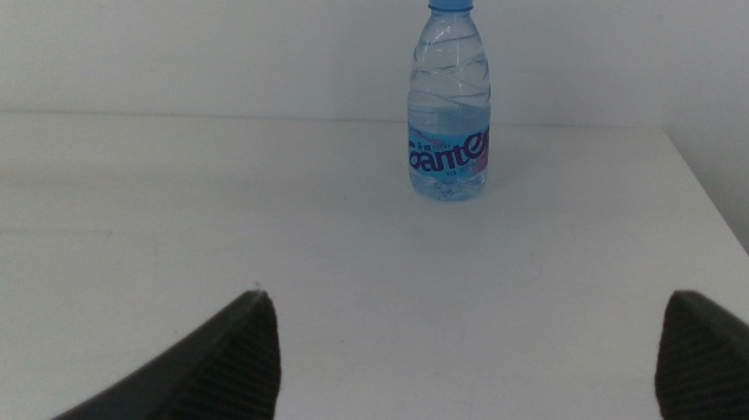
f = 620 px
Under 19 cm from my fingertips to the bottle? (yes/no)
=> No
